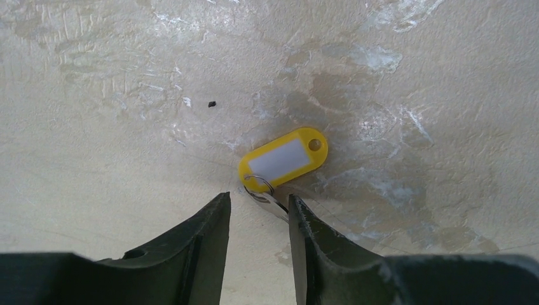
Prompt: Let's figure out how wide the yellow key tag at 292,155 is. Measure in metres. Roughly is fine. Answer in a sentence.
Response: The breadth of the yellow key tag at 292,155 is about 0.02 metres.

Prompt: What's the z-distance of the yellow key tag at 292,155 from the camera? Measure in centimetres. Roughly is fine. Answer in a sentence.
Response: Seen from the camera, the yellow key tag at 292,155 lies at a depth of 14 centimetres.

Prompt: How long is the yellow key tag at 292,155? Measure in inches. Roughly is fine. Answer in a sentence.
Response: At full length, the yellow key tag at 292,155 measures close to 2 inches.

